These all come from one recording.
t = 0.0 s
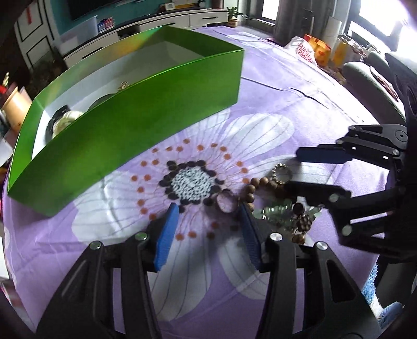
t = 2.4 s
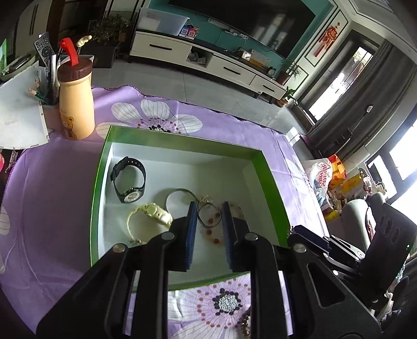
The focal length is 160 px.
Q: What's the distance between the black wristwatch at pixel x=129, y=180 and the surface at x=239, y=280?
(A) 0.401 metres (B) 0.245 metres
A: (B) 0.245 metres
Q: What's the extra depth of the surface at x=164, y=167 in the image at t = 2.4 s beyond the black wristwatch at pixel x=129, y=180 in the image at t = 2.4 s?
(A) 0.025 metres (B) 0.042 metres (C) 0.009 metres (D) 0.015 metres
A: (B) 0.042 metres
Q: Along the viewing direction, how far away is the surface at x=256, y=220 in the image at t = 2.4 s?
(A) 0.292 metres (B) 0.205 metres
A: (A) 0.292 metres
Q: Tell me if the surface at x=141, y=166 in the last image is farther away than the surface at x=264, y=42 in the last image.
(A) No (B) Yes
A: (A) No
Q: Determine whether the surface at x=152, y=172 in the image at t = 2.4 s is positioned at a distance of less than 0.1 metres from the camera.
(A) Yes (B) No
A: (B) No
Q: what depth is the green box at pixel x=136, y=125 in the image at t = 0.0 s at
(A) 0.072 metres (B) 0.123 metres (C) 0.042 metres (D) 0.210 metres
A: (B) 0.123 metres
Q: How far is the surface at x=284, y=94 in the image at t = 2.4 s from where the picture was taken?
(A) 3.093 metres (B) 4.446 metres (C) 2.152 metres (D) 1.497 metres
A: (C) 2.152 metres
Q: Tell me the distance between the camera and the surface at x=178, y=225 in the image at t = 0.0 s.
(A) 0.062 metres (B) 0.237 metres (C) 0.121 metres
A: (C) 0.121 metres
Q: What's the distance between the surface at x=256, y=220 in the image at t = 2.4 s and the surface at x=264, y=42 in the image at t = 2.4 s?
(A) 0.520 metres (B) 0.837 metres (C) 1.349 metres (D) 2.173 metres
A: (D) 2.173 metres
